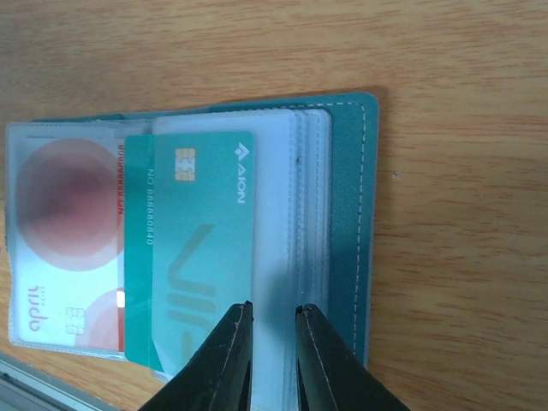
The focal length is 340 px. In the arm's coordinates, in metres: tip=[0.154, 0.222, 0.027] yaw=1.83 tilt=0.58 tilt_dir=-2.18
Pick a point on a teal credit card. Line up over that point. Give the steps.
Teal credit card: pixel (189, 183)
Where the gripper would land: (282, 314)
Gap right in the image: about -0.033 m
Gap up in the image: about 0.040 m
Image right, in the arm's axes = (cos(yaw), sin(yaw)) = (cos(1.83), sin(1.83)) = (-0.256, 0.967)
Image up, in the arm's axes = (-sin(yaw), cos(yaw)) = (-0.967, -0.256)
Move = gap right * image right + gap up * image up = -0.033 * (-0.256, 0.967) + 0.040 * (-0.967, -0.256) = (-0.030, -0.042) m
New position = tip + move = (0.154, 0.222) + (-0.030, -0.042) = (0.124, 0.180) m
Distance to move = sqrt((-0.030)^2 + (-0.042)^2) = 0.052 m
Lined up before the move (within 0.02 m)? 0.052 >= 0.02, so no
